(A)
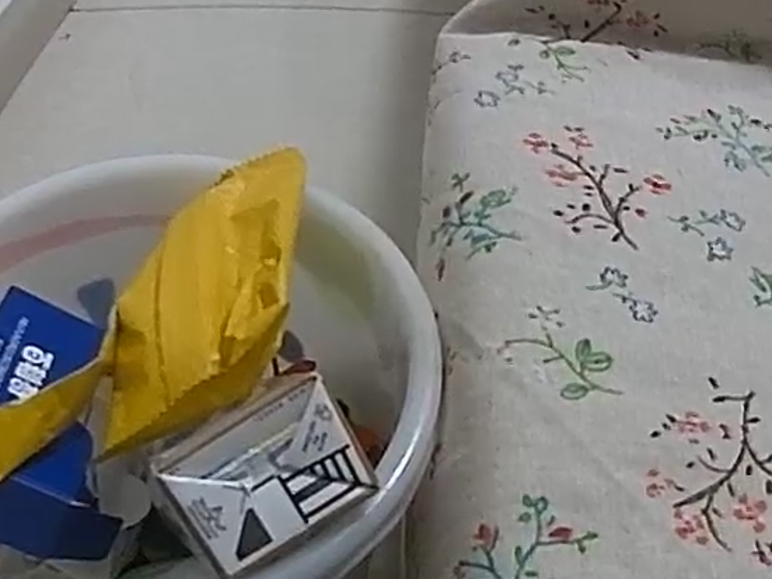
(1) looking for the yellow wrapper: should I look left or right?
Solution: Left.
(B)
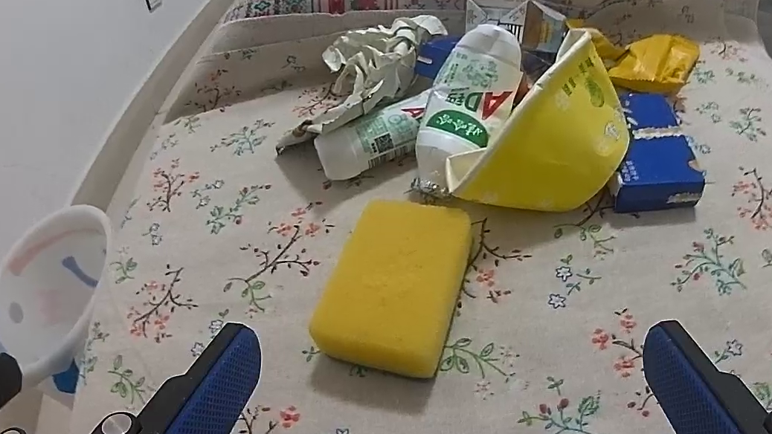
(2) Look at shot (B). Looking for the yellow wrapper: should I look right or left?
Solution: Right.
